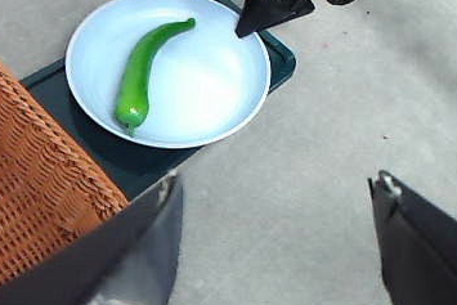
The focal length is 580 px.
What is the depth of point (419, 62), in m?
0.702
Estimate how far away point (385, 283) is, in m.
0.121
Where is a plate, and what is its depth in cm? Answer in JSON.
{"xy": [209, 73], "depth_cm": 62.0}
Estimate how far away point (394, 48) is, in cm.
70.8
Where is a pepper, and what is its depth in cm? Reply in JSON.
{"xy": [131, 99], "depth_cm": 55.4}
